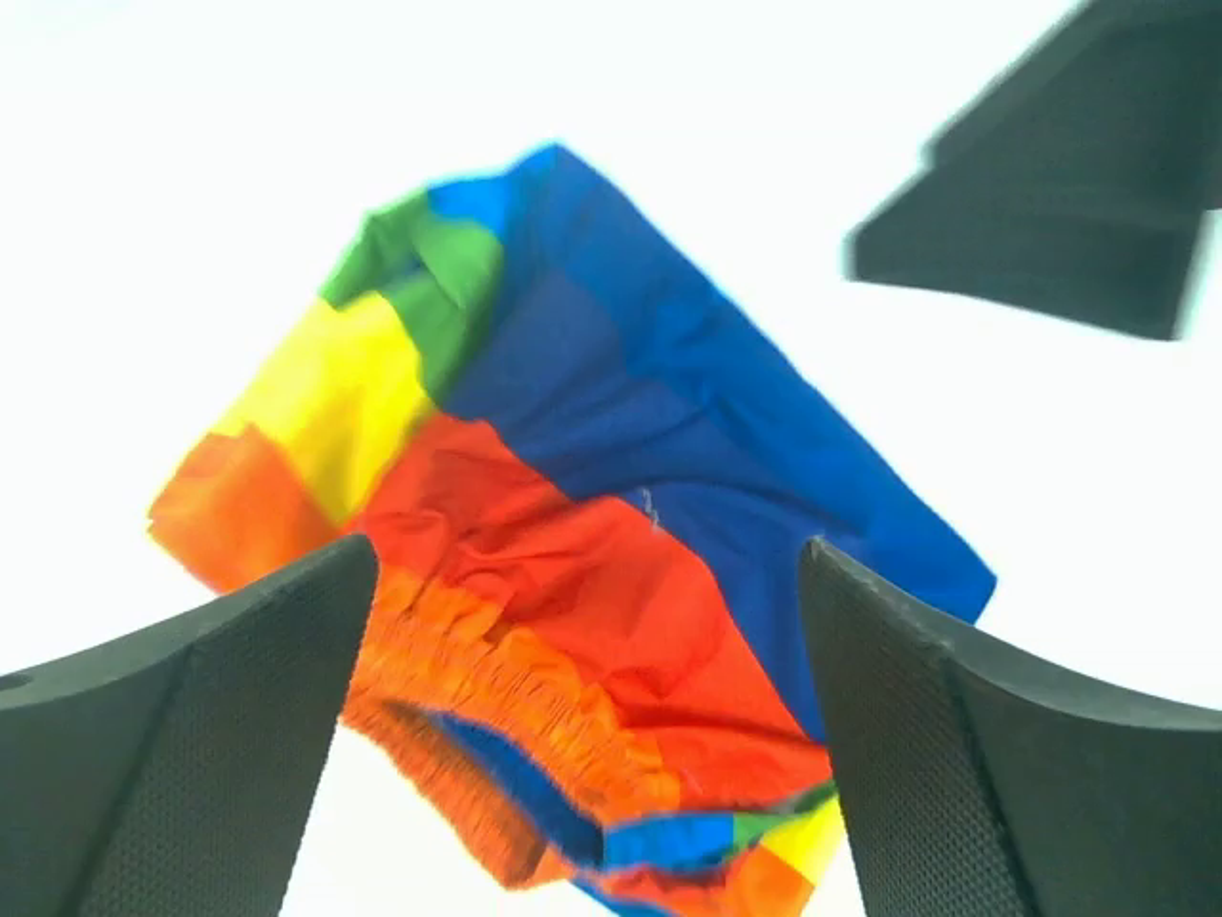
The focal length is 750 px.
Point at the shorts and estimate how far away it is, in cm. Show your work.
Pixel: (573, 554)
Opposite edges: (392, 759), (787, 362)
Apparent span = sqrt((787 - 392)^2 + (759 - 362)^2) = 560 px
True span ≈ 23.7 cm
Distance = focal length * true span / apparent span = 750 * 23.7 / 560 = 31.7 cm
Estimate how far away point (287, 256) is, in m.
0.32
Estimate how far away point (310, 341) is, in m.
0.28
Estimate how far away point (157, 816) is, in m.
0.08
